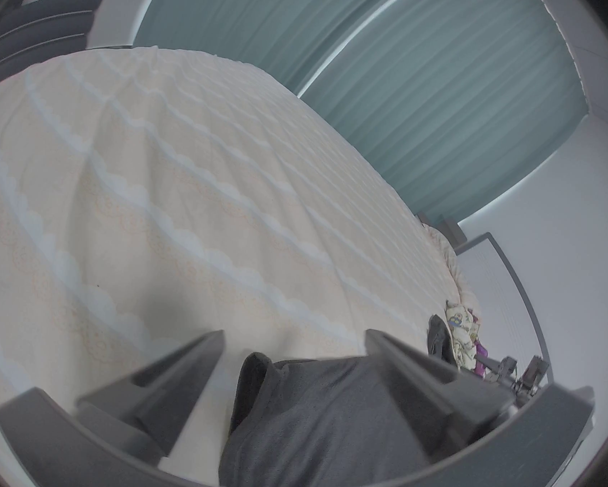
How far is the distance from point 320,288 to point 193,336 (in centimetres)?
13.9

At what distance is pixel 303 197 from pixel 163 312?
241 millimetres

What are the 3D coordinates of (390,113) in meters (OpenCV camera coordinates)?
(0.622, -0.918, 1.094)

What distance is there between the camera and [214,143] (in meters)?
0.21

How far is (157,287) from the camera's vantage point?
0.10m

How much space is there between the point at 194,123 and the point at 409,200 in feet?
5.85

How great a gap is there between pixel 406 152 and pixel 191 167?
1.57 metres

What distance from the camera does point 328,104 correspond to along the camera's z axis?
112.2cm

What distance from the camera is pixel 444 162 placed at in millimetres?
1256

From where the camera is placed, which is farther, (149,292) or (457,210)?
(457,210)

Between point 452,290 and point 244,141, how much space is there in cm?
119.4

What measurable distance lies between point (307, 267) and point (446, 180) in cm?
180.0

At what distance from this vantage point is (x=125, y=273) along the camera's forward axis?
8.8 cm

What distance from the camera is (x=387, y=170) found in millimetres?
1403

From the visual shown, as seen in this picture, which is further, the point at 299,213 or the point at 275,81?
the point at 275,81

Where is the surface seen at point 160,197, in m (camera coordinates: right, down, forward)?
(-0.120, -0.039, 0.129)

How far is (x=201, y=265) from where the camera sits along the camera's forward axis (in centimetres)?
13.0

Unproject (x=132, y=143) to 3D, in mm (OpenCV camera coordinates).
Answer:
(-169, -100, 127)

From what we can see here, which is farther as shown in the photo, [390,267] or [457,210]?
[457,210]

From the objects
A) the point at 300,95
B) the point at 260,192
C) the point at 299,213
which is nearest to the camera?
the point at 260,192

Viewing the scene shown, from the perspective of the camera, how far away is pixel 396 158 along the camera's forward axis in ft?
4.31

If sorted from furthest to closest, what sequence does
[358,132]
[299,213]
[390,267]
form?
1. [358,132]
2. [390,267]
3. [299,213]

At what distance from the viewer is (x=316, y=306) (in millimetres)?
189
